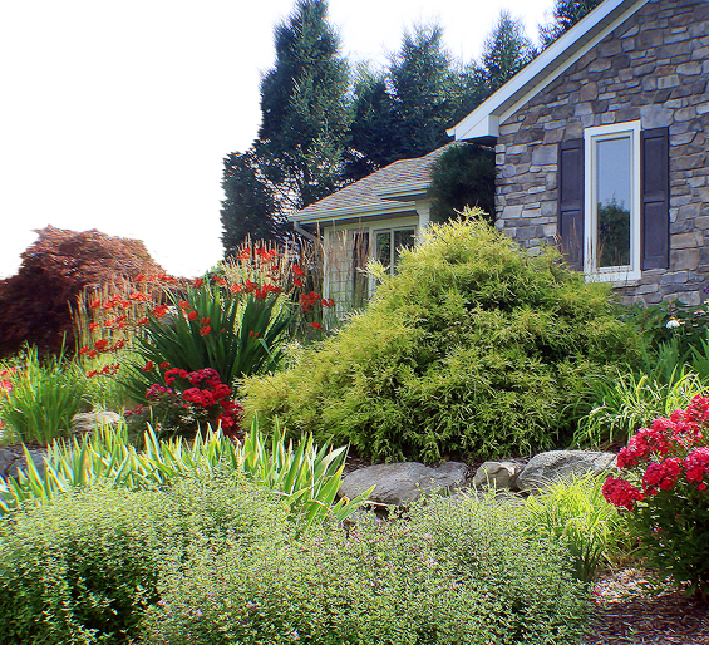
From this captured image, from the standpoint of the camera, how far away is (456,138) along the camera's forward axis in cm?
1246

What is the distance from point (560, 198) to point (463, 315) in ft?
18.0

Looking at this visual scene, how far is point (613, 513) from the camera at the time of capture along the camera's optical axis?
16.3 feet

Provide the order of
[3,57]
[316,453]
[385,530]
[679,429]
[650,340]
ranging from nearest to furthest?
[385,530] → [679,429] → [316,453] → [650,340] → [3,57]

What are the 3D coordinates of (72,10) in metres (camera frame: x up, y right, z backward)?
(6.96, -6.33, -19.73)

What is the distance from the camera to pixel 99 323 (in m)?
9.81

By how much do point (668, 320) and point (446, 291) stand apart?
123 inches

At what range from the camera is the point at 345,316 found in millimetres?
8857

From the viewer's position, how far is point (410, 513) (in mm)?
3890

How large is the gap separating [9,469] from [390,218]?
1140 cm

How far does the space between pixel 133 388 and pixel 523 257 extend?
352 cm

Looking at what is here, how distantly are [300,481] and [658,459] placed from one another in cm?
182

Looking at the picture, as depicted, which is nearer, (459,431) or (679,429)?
(679,429)

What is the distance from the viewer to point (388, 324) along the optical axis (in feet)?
21.4

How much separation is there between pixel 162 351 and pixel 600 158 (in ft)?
21.5

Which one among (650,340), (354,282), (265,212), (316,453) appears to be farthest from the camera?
(265,212)

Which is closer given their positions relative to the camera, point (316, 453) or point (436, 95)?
point (316, 453)

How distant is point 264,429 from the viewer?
6.58m

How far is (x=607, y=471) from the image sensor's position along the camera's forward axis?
17.8ft

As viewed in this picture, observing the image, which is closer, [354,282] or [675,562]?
[675,562]

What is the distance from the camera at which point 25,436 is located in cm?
788

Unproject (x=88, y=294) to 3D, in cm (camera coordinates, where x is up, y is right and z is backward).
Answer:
(39, -372, -1201)

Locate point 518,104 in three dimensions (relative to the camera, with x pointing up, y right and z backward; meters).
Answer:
(2.90, 2.20, -11.97)
